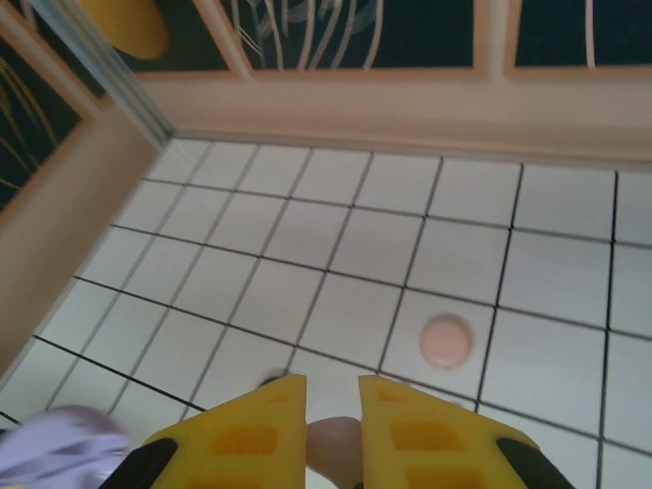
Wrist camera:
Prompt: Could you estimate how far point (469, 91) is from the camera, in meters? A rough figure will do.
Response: Depth: 0.48 meters.

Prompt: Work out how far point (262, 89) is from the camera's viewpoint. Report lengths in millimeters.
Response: Roughly 610 millimeters from the viewpoint.

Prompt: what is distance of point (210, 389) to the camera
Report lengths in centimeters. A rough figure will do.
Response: Looks like 46 centimeters.

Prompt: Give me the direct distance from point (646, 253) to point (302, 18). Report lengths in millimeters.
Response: Just about 461 millimeters.

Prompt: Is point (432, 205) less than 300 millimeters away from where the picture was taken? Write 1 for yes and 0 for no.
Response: 0

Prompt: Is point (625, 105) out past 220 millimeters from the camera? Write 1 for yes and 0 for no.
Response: 1

